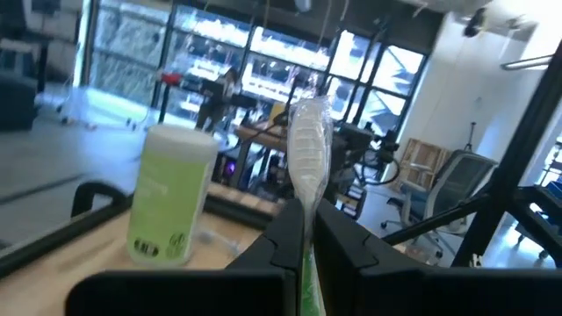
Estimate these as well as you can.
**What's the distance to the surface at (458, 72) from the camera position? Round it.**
378 cm

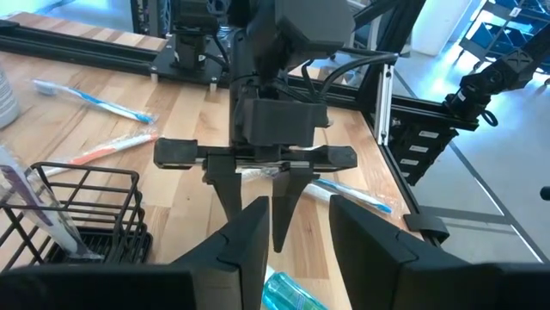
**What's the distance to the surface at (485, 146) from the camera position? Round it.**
241 cm

